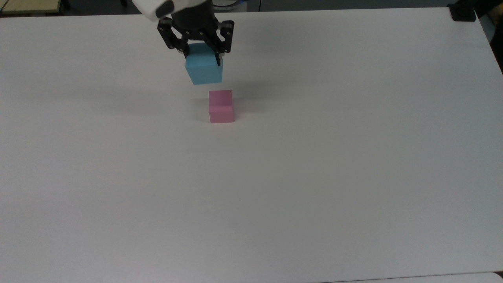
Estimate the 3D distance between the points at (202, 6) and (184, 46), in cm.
12.6
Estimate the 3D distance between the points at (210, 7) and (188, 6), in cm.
3.9
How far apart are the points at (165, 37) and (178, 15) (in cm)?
9.8
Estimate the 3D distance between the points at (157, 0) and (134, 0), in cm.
4.2
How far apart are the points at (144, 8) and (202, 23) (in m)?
0.106
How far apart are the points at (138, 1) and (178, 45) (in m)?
0.163
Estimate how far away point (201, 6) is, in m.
0.566
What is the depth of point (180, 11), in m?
0.565
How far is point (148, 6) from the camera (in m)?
0.517
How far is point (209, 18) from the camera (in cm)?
59.9
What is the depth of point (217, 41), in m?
0.685
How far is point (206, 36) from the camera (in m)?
0.638
